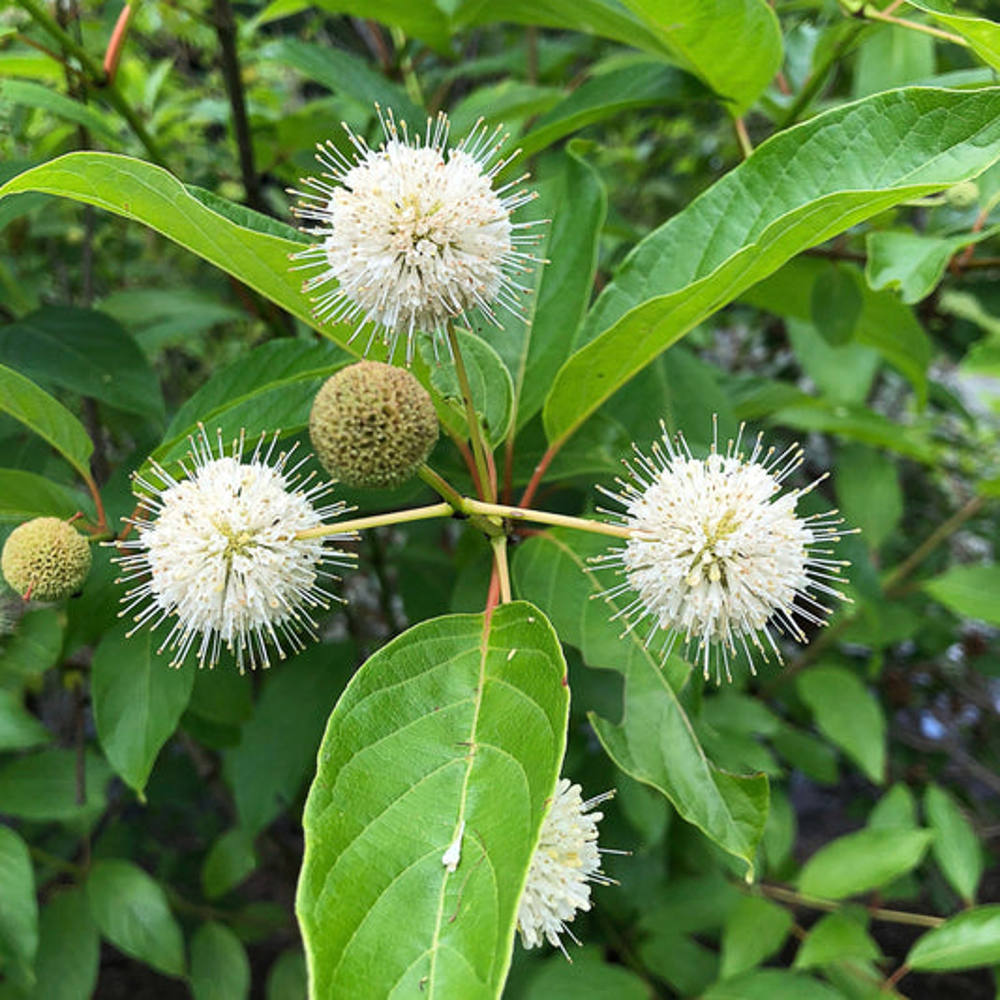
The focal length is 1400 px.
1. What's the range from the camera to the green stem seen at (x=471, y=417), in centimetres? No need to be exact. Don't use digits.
twenty centimetres
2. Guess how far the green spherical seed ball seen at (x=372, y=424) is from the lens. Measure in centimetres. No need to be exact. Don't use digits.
nineteen centimetres
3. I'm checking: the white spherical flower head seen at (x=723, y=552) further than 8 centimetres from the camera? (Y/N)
Y
